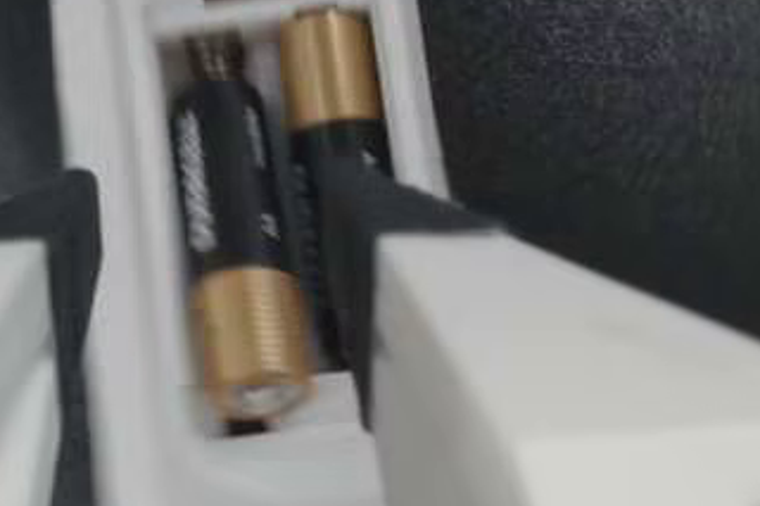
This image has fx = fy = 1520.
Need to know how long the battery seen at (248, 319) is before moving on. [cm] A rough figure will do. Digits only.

5

